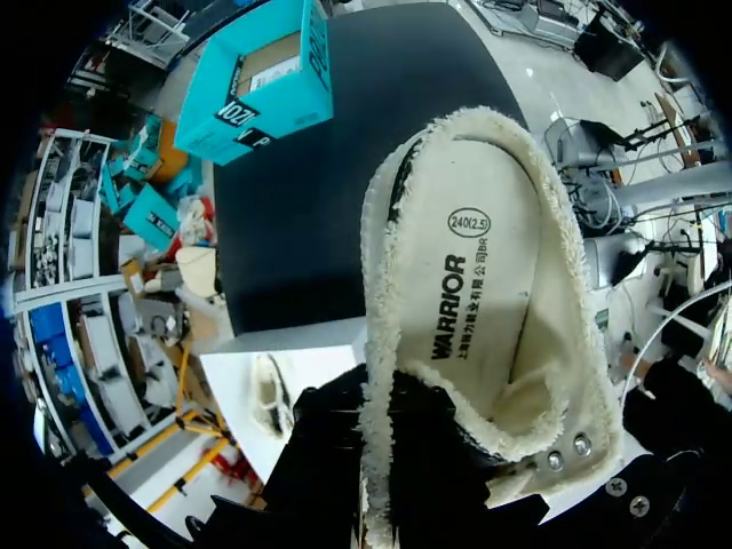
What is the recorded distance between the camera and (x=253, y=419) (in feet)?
1.25

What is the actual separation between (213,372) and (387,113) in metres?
0.57

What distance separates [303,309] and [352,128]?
0.35 m

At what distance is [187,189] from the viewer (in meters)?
1.20

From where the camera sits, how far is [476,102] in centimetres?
33.6

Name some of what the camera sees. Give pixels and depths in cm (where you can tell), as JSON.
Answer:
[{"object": "teal box", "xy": [269, 68]}, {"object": "shoe", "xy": [480, 297], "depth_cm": 12.4}, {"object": "white shoebox", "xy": [286, 383], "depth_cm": 42.2}]

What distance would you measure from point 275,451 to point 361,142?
2.145 ft

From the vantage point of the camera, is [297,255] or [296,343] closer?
[296,343]

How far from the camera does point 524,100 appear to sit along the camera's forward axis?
0.87m

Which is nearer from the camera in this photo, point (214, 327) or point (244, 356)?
point (244, 356)

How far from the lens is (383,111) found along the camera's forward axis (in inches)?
14.60

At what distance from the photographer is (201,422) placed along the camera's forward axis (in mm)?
1396

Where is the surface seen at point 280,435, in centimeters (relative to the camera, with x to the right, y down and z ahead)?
(-18.8, 31.7, 39.9)

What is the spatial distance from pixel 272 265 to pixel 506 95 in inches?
23.09

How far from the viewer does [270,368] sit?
0.44m

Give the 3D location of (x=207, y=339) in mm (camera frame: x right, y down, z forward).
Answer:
(-1130, 399, 1349)

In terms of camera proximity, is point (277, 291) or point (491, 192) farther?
point (277, 291)

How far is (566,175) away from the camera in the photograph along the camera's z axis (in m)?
0.80
